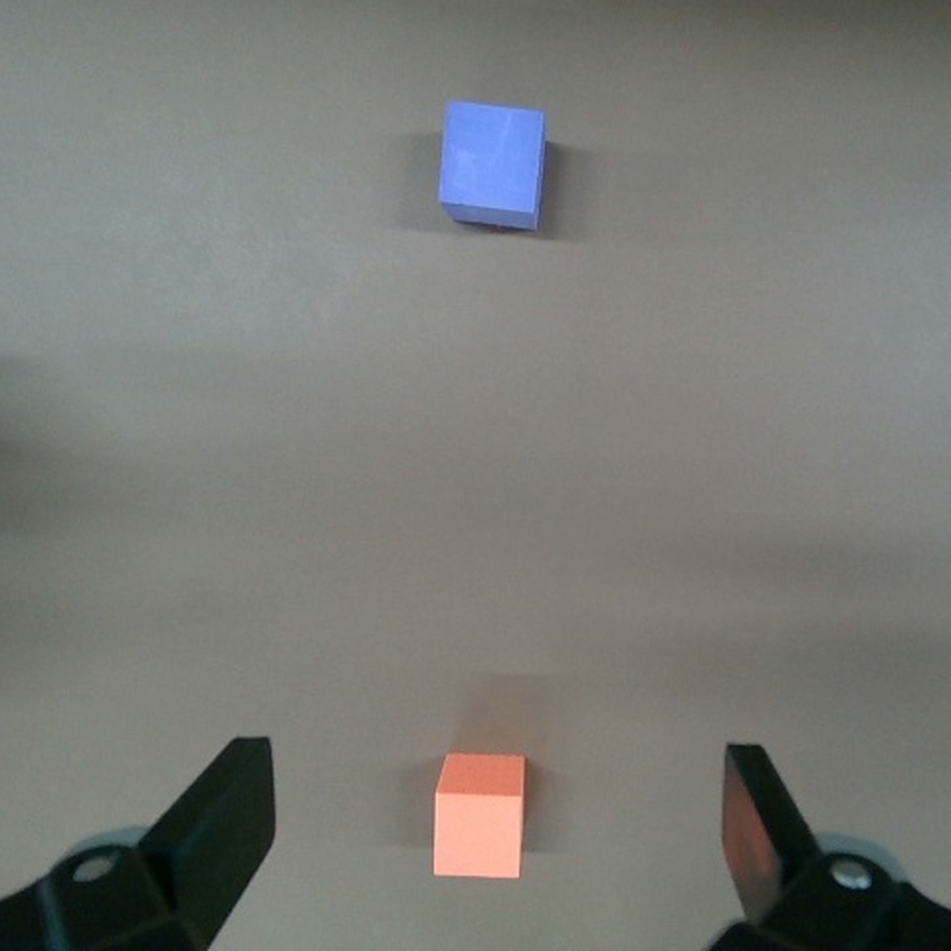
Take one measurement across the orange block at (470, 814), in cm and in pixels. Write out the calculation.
Real size ≈ 6.2 cm
Opposite edges: (435, 813), (524, 817)
Size in pixels = √((524 - 435)² + (817 - 813)²) = 89 px
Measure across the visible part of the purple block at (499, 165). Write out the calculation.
Real size ≈ 6.4 cm
Opposite edges: (440, 160), (544, 170)
Size in pixels = √((544 - 440)² + (170 - 160)²) = 104 px
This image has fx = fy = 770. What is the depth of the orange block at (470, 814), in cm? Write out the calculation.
Distance = focal length · real size / size in pixels = 770 · 6.2 / 89 = 53.6 cm
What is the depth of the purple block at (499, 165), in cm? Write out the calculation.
Distance = focal length · real size / size in pixels = 770 · 6.4 / 104 = 47.4 cm
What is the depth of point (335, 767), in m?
0.583
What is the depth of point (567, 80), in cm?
50.9
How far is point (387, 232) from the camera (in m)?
0.523
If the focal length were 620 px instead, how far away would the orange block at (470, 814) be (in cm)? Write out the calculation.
Distance = focal length · real size / size in pixels = 620 · 6.2 / 89 = 43.2 cm
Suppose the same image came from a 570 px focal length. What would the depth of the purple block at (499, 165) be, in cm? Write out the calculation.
Distance = focal length · real size / size in pixels = 570 · 6.4 / 104 = 35.1 cm
